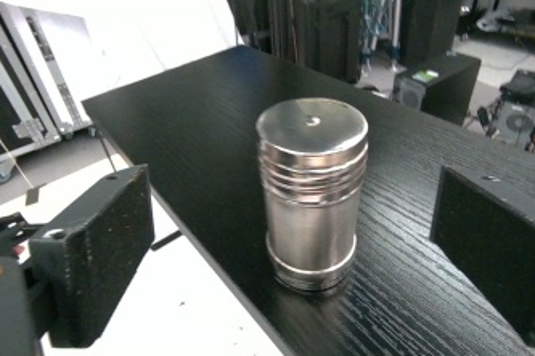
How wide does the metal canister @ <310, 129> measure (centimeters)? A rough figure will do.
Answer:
4 cm
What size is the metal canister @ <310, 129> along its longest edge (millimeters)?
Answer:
84 mm
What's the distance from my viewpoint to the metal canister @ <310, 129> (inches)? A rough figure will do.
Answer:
5 in
